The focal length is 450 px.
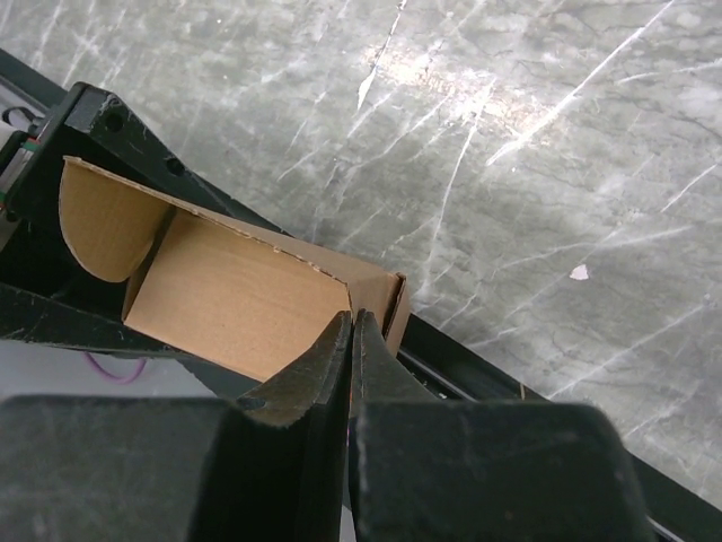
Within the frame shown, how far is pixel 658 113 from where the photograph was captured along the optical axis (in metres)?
0.223

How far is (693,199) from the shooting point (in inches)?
8.60

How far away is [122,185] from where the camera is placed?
0.166 metres

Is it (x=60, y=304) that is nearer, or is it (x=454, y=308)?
(x=60, y=304)

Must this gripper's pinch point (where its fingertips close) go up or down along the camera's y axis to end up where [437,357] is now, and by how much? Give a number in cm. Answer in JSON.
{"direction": "down", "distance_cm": 3.8}

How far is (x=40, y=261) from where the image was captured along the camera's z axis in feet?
0.633

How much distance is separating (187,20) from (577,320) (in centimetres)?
37.2

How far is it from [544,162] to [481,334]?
107 mm

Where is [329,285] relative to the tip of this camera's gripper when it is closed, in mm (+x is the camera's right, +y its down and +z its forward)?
(-11, -12, 33)

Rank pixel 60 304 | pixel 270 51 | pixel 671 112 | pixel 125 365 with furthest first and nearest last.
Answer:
pixel 125 365
pixel 270 51
pixel 671 112
pixel 60 304

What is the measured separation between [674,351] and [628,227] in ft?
0.222

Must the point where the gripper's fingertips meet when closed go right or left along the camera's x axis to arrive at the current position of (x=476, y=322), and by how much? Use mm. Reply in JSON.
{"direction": "right", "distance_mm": 71}

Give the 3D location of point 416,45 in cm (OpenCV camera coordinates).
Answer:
(3.0, -14.0, 27.7)

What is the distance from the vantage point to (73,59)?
1.424 feet

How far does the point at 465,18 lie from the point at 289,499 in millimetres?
282

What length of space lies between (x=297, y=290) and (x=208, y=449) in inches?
6.02

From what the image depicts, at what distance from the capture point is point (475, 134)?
264 millimetres

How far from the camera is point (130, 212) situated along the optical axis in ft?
0.572

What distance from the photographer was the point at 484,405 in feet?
0.110

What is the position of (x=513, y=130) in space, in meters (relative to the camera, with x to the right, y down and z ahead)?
(0.083, -0.079, 0.254)

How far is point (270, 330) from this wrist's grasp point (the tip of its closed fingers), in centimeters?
5.0

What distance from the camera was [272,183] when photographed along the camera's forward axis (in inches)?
13.14

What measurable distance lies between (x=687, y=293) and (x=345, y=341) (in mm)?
199

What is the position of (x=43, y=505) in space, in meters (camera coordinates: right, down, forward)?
(-0.022, 0.016, 0.029)

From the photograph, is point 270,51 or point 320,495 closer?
point 320,495

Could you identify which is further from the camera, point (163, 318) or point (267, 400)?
point (163, 318)

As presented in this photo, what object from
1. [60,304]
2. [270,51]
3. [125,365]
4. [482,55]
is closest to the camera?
[60,304]
